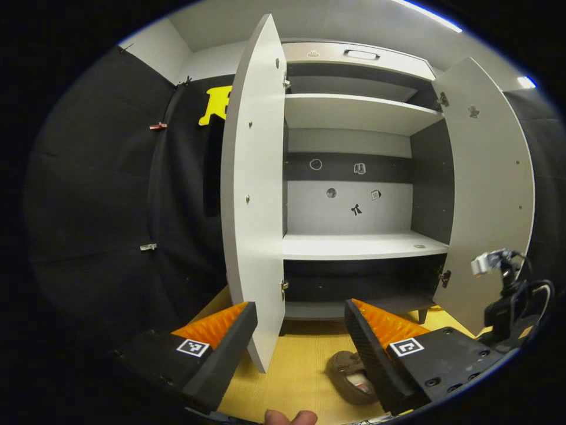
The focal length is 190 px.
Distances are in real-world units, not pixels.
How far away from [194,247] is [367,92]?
1171 millimetres

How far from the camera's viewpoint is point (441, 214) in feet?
1.402

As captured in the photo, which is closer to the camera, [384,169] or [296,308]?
[296,308]

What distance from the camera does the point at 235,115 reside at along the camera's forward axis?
16.7 cm

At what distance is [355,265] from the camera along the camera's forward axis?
0.662m

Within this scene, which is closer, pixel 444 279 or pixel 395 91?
pixel 444 279

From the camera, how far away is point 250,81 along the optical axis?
0.589ft

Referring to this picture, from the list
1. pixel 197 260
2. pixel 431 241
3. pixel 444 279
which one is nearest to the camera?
pixel 444 279

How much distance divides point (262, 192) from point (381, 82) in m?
0.663

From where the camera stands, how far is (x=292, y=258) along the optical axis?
0.418m

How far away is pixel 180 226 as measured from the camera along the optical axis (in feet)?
2.989

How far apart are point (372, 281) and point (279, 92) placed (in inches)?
28.48

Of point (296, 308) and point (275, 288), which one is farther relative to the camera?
point (296, 308)

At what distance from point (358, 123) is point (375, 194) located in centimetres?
31.0

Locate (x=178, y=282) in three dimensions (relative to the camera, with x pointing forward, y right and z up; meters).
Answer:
(0.858, -0.586, -0.428)

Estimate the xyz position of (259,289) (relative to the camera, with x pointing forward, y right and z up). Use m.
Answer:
(0.242, -0.035, -0.121)

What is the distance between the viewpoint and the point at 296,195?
0.693 metres

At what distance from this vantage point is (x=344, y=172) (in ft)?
2.161

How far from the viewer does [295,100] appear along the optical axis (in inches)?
17.23

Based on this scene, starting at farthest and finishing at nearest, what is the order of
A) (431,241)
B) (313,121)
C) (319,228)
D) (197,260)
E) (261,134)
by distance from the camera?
(197,260)
(319,228)
(313,121)
(431,241)
(261,134)

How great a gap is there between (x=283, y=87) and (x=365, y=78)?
1.134ft

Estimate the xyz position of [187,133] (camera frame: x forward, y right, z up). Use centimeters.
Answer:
(90.1, -56.4, 51.1)

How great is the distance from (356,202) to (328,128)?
0.343 m
